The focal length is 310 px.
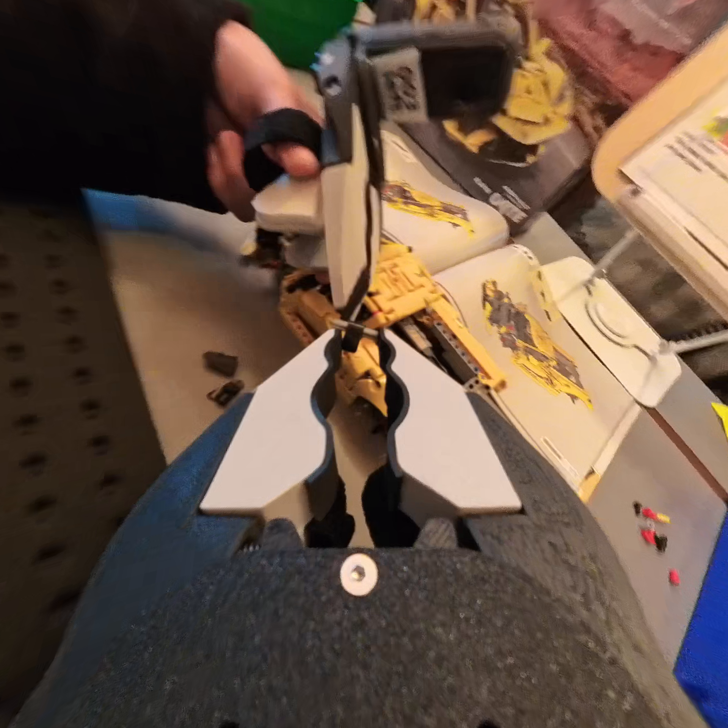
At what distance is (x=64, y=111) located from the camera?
167 mm

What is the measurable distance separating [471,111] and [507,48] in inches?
1.28

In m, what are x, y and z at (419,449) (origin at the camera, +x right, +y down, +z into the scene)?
(0.014, 0.021, 0.076)

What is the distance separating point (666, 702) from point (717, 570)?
40.1cm

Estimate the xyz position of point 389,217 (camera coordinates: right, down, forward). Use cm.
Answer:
(2.9, -16.7, 34.7)

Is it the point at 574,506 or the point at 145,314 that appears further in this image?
the point at 145,314

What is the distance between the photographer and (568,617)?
0.147ft

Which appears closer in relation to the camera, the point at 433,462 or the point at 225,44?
the point at 433,462

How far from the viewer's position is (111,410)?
170 mm

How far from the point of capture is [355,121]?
148mm

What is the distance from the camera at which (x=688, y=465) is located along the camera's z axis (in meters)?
0.351

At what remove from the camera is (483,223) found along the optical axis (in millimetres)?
382

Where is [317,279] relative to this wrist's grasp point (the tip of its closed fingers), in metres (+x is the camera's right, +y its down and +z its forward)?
(-0.034, -0.048, 0.075)

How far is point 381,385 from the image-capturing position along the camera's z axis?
207 millimetres

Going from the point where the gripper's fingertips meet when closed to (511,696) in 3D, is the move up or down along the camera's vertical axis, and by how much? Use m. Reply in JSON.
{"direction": "down", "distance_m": 0.057}

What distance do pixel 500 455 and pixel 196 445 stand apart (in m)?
0.076

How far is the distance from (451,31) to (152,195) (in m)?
0.214

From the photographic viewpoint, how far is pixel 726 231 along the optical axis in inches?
10.93

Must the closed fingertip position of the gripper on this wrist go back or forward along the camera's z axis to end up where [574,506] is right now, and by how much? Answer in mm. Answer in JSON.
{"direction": "back", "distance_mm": 89}

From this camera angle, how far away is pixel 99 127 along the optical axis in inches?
6.94

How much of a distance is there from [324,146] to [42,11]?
14.9 centimetres

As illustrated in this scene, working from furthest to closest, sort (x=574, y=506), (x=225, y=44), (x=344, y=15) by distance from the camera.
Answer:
(x=344, y=15)
(x=225, y=44)
(x=574, y=506)

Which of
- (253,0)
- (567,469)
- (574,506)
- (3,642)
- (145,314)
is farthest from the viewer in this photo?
(253,0)

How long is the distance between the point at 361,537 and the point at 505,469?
0.161 m

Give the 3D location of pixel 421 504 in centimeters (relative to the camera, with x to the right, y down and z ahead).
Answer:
(1.3, 3.1, 6.8)

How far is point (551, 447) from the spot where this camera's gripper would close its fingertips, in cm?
24.6
